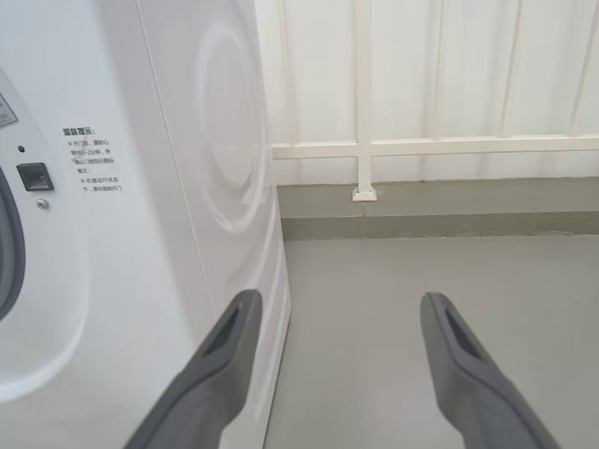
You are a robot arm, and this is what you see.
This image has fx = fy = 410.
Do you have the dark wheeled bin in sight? No.
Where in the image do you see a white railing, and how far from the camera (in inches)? (542, 143), 39.5 in
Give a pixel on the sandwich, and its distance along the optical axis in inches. No sandwich visible.
